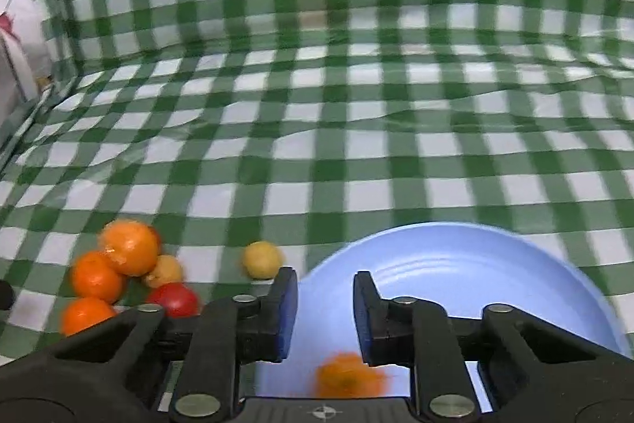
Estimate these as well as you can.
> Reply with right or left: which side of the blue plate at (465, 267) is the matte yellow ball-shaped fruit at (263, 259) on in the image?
left
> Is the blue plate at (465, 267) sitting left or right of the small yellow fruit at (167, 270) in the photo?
right
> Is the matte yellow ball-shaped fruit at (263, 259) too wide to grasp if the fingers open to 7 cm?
no
